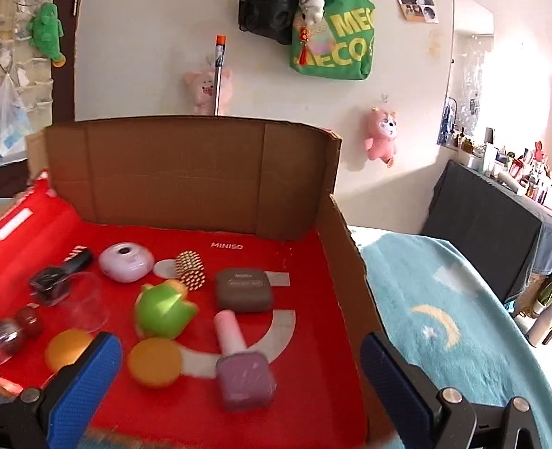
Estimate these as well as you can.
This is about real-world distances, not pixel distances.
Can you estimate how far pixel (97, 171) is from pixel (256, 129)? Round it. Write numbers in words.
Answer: Eight inches.
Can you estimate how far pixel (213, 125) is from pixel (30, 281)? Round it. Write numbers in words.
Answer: Nine inches.
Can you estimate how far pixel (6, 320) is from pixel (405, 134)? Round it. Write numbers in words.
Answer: Fifty-seven inches.
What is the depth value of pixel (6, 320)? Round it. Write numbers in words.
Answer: Five inches.
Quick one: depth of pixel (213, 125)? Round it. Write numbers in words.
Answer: Eleven inches.
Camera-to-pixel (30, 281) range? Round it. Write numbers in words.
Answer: Seven inches.
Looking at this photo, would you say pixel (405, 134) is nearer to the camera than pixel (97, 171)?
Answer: No.
